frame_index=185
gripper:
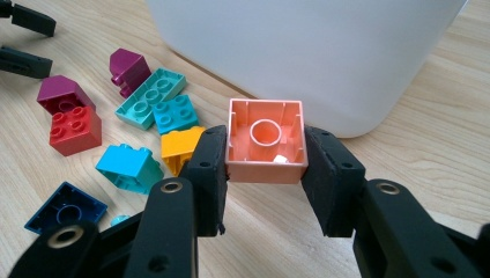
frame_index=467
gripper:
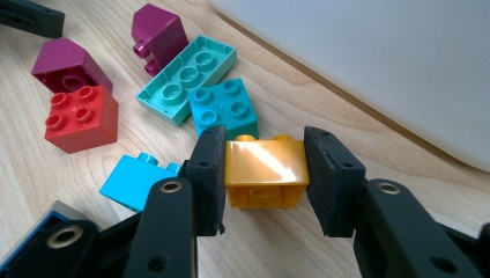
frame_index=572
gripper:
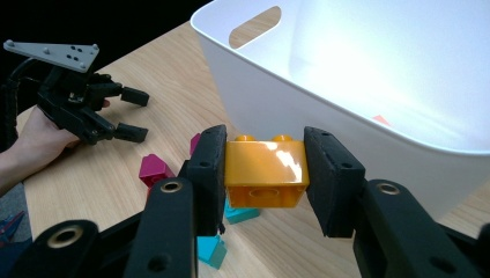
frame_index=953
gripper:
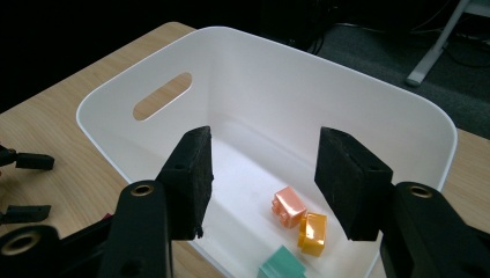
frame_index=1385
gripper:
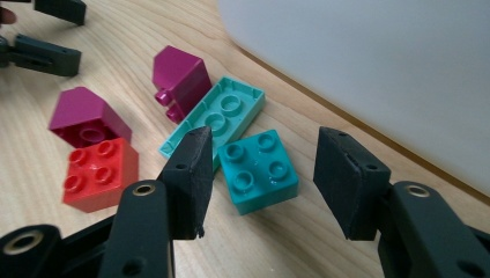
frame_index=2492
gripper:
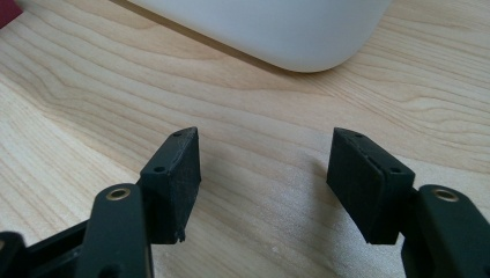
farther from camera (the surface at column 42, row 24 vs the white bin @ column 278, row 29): The surface at column 42, row 24.
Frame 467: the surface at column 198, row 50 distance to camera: 17.6 centimetres.
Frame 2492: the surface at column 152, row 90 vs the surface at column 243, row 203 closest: The surface at column 243, row 203.
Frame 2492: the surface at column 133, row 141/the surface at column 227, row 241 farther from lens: The surface at column 133, row 141.
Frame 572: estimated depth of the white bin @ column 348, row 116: 12.9 centimetres.
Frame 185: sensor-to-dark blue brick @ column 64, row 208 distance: 15.8 centimetres.
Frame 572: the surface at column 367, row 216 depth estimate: 6.8 centimetres.
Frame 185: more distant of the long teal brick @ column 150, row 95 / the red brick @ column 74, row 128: The long teal brick.
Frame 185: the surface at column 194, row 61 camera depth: 24.9 centimetres.
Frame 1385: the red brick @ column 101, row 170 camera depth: 12.8 centimetres.
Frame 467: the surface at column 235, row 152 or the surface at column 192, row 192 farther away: The surface at column 235, row 152.
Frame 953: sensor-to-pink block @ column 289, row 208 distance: 25.8 centimetres.
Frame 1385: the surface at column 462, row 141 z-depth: 9.5 centimetres.
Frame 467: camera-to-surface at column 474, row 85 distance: 8.7 centimetres.
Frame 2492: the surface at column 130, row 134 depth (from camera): 11.7 centimetres.
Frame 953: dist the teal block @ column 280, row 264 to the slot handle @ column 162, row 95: 34.1 centimetres.
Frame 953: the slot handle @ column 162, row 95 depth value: 44.5 centimetres.
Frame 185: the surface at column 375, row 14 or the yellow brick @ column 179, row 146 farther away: The yellow brick @ column 179, row 146.
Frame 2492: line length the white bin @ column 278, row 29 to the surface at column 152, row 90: 7.0 centimetres.
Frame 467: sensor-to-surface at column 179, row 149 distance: 14.5 centimetres.
